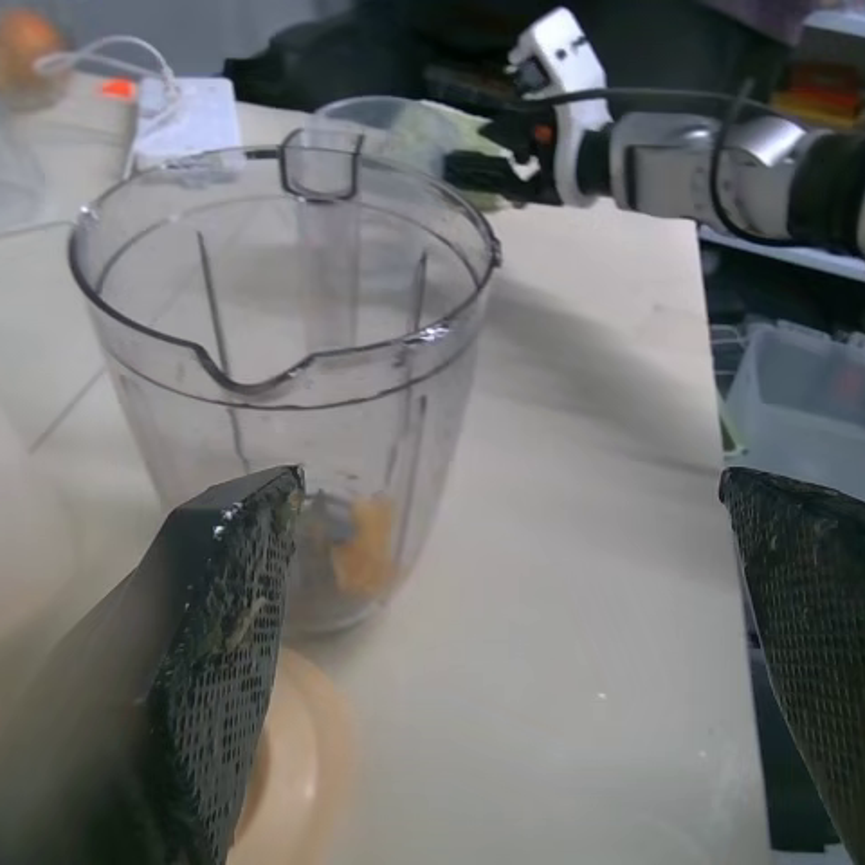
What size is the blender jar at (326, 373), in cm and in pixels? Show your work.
True span: about 18.0 cm
Edge pixels: (245, 151), (402, 579)
Span in pixels = sqrt((402 - 245)^2 + (579 - 151)^2) = 456 px
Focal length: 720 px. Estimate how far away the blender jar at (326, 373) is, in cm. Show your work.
Depth = focal length * true span / span in pixels = 720 * 18.0 / 456 = 28.4 cm
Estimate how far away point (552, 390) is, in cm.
45.5
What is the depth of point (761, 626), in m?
0.091
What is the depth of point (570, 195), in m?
0.470
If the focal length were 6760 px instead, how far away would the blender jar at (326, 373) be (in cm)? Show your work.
Depth = focal length * true span / span in pixels = 6760 * 18.0 / 456 = 266.8 cm
